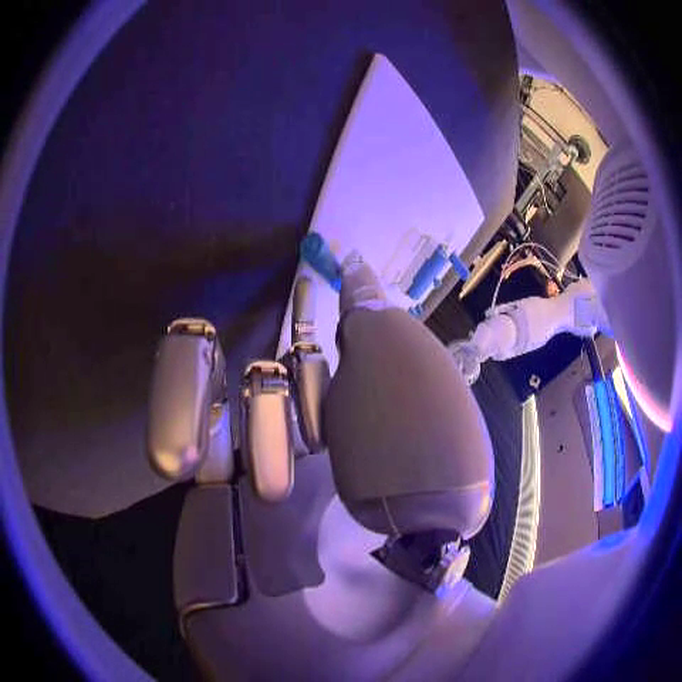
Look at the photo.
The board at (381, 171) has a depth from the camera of 10 centimeters.
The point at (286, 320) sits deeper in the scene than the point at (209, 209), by 9 centimeters.
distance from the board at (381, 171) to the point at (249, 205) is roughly 8 centimeters
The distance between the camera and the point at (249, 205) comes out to 8 centimeters.
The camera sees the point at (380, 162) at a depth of 9 centimeters.
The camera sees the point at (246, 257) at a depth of 9 centimeters.
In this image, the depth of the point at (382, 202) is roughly 12 centimeters.
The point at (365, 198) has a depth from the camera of 11 centimeters.
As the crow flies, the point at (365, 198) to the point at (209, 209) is 9 centimeters.
